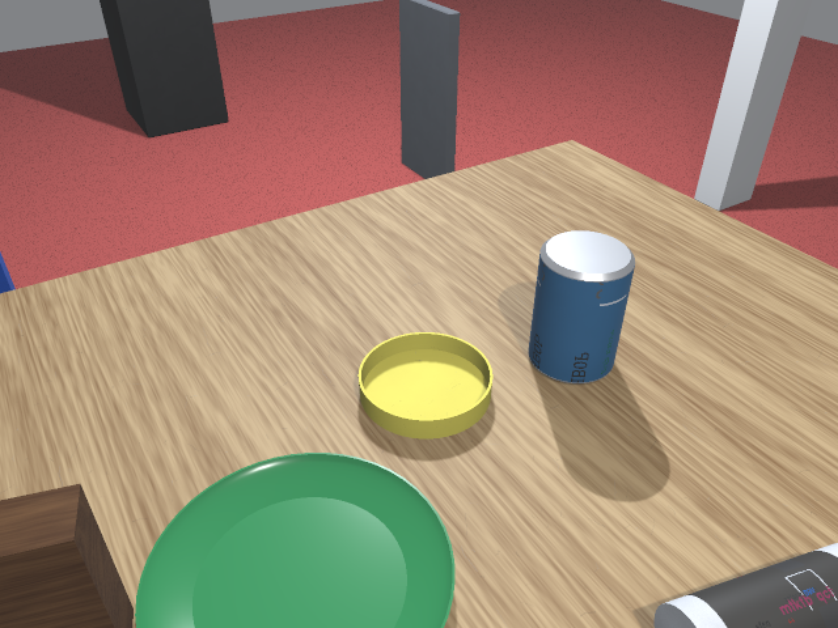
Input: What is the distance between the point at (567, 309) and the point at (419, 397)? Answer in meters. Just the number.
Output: 0.14
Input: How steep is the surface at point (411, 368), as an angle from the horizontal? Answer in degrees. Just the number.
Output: 0
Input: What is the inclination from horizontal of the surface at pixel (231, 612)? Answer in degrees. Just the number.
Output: 0
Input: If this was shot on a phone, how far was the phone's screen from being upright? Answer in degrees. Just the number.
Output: 36
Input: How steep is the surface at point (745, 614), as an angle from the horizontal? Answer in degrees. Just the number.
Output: 3
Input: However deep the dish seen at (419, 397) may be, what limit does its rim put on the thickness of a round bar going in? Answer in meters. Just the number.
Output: 0.10
